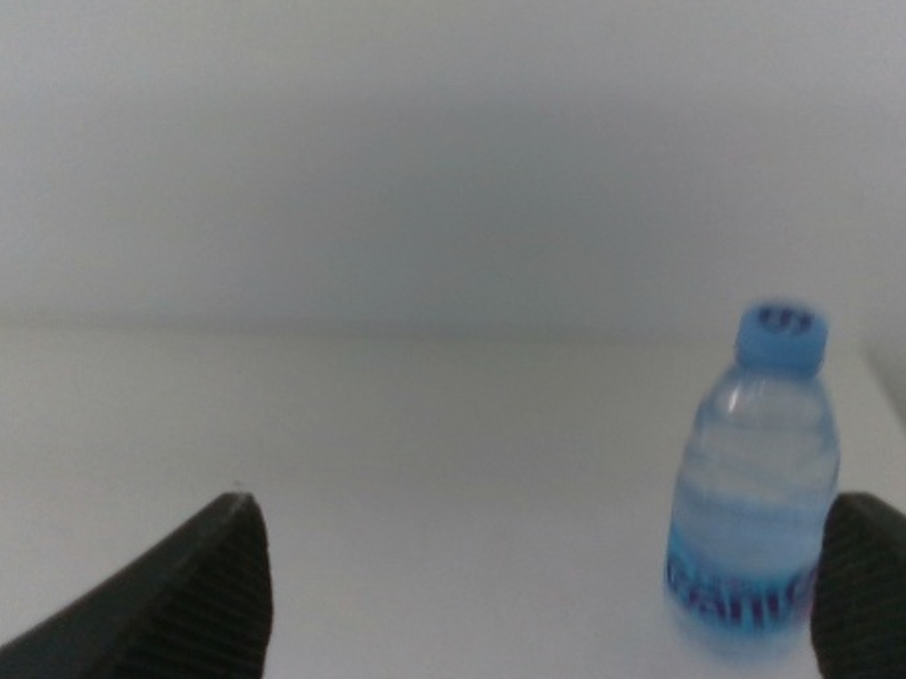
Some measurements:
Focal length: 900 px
With respect to the fingers, the bottle at (755,493) is located on the right.
Moving straight along its axis, the tool tip reaches the level of the bottle at (755,493) after 8 inches.
